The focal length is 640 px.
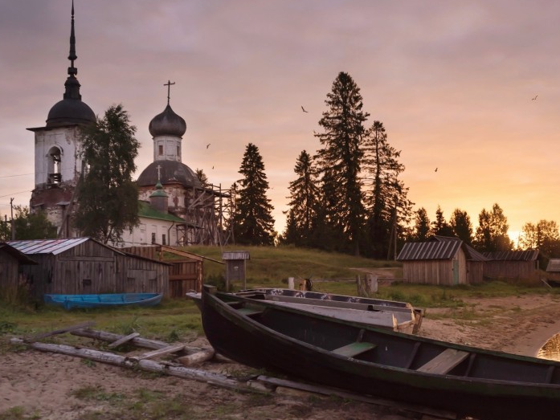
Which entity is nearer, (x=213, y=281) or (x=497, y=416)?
(x=497, y=416)

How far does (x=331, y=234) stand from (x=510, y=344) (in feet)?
145

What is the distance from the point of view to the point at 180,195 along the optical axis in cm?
6843

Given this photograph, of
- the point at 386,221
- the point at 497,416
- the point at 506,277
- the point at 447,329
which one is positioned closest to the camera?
the point at 497,416

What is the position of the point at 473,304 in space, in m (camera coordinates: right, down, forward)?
(9.88, 4.84, 31.72)

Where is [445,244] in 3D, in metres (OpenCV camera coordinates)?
(11.74, 2.45, 44.42)

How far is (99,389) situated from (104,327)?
7962 millimetres

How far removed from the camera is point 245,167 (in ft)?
234

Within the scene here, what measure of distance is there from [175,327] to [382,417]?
30.1ft

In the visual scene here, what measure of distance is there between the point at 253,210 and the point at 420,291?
34683 mm

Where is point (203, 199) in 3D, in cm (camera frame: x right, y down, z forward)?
(-788, -105, 6799)

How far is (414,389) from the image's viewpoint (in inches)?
364

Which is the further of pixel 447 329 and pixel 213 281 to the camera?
pixel 213 281

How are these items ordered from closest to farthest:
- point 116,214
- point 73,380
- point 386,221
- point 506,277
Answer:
point 73,380
point 116,214
point 506,277
point 386,221

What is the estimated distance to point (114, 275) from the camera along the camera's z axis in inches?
1164

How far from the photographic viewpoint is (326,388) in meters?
10.6

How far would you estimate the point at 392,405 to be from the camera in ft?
32.6

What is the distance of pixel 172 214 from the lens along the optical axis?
221 ft

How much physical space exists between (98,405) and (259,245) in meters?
56.9

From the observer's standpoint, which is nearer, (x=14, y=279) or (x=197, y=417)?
(x=197, y=417)

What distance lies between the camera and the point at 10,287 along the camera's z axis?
25586mm

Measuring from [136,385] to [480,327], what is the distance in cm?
1518

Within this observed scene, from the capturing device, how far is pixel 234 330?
1187 cm
